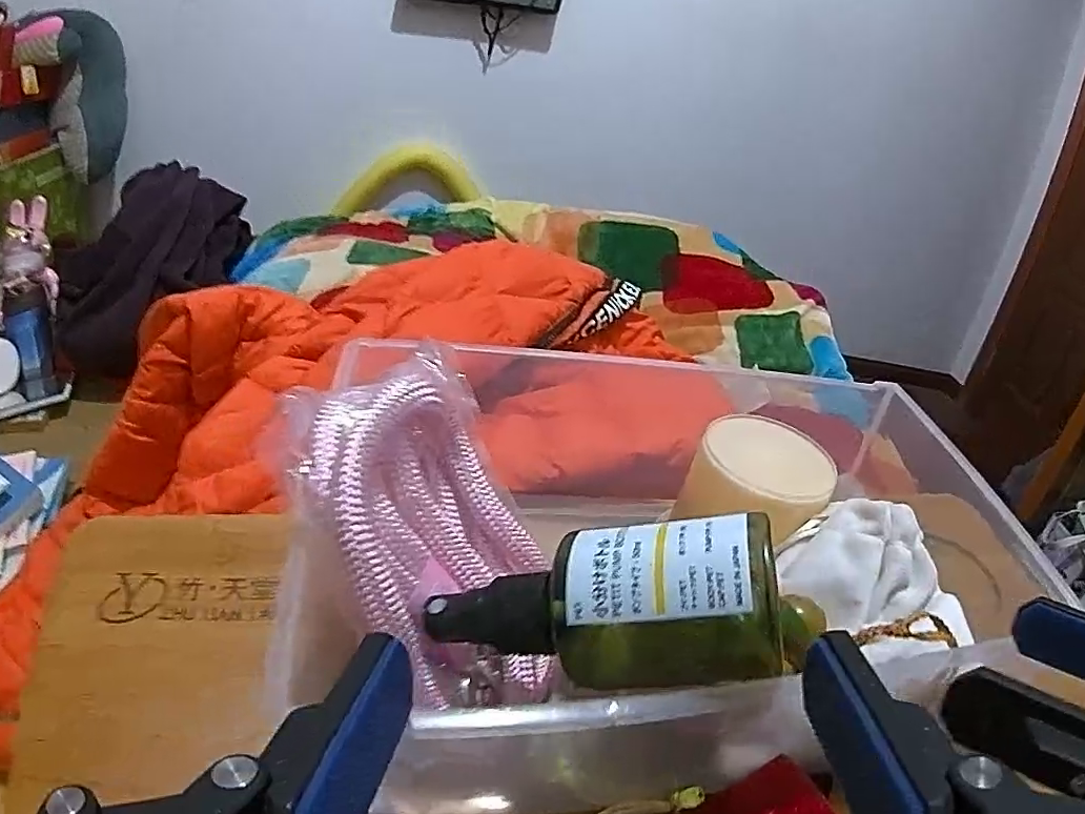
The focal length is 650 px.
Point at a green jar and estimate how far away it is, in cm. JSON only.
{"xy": [676, 603], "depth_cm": 13.9}
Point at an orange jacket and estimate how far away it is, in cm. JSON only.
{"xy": [216, 351], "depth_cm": 37.0}
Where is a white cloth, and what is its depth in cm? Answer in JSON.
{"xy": [858, 560], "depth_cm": 20.0}
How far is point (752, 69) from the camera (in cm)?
155.6
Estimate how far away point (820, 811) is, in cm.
16.4
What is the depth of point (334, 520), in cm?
14.9
